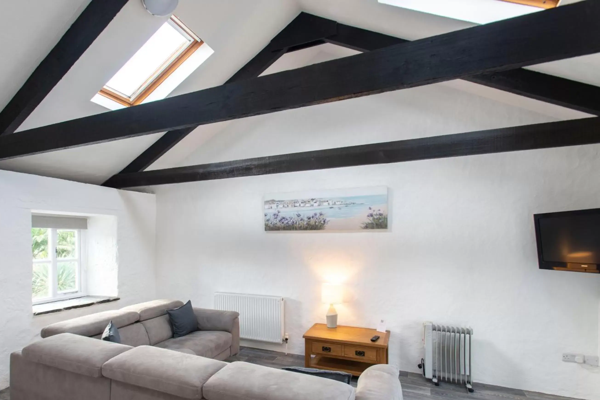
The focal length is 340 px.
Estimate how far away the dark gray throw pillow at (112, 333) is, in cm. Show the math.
Edge pixels: (111, 321), (111, 341)
Actual span ≈ 18.3 cm
Apparent span = 341 - 321 = 20 px
Distance = focal length × actual span / apparent span = 340 × 18.3 / 20 = 311.1 cm
